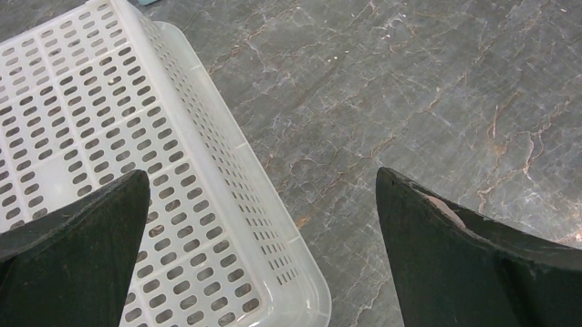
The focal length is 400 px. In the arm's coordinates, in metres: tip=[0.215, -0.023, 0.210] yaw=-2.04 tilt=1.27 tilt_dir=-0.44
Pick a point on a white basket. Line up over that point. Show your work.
White basket: pixel (64, 109)
Where the gripper would land: (281, 238)
Offset right in the image ≈ -0.148 m
Offset up in the image ≈ 0.078 m
Image right, in the arm's axes = (cos(yaw), sin(yaw)) = (cos(-2.04), sin(-2.04)) = (-0.452, -0.892)
Image up, in the arm's axes = (-sin(yaw), cos(yaw)) = (0.892, -0.452)
Move = offset right · image right + offset up · image up = -0.148 · (-0.452, -0.892) + 0.078 · (0.892, -0.452) = (0.136, 0.097) m
Target = tip + move = (0.215, -0.023) + (0.136, 0.097) = (0.351, 0.074) m
Length of the move = √(0.136² + 0.097²) = 0.167 m
Lined up to begin with (within 0.02 m)? 0.167 ≥ 0.02, so no
